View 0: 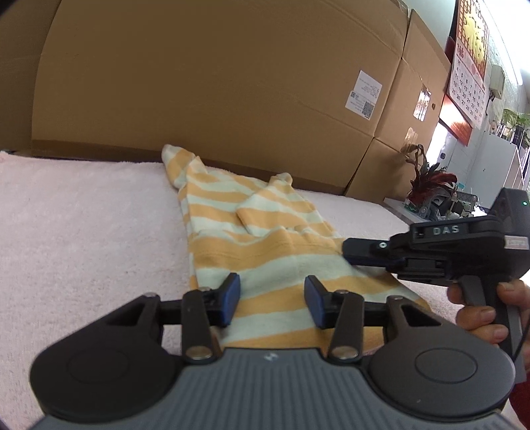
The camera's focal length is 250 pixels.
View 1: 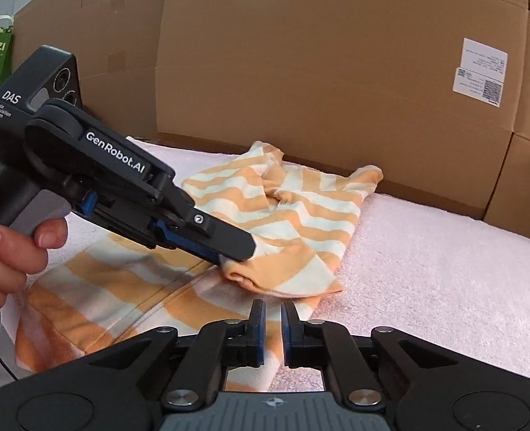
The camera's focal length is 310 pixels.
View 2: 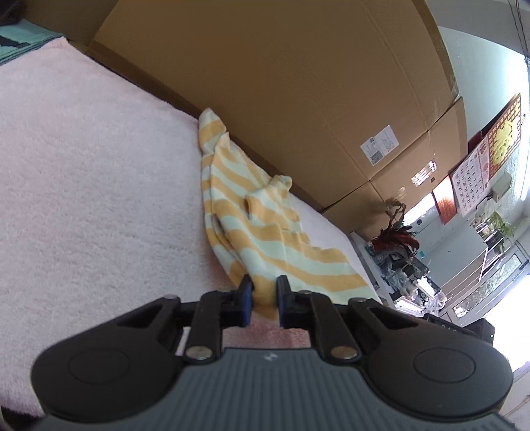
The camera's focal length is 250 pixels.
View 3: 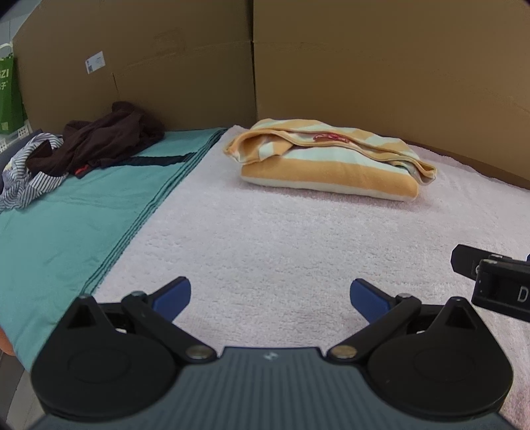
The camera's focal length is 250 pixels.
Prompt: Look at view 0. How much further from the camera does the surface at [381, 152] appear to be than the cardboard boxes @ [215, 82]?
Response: 8.1 in

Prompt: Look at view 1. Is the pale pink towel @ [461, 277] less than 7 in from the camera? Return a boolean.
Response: False

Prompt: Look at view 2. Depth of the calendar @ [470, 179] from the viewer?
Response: 30.0 in

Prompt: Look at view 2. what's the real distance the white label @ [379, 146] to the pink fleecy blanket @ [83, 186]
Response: 22.3 in

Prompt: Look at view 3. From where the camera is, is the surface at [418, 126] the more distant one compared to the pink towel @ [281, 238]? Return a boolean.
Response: True

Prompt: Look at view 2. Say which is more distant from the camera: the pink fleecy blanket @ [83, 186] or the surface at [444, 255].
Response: The surface at [444, 255]

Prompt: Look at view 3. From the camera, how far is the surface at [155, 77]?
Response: 15.5 in

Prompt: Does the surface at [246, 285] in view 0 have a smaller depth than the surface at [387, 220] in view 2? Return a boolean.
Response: True

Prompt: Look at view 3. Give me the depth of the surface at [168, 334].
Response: 2.6 in

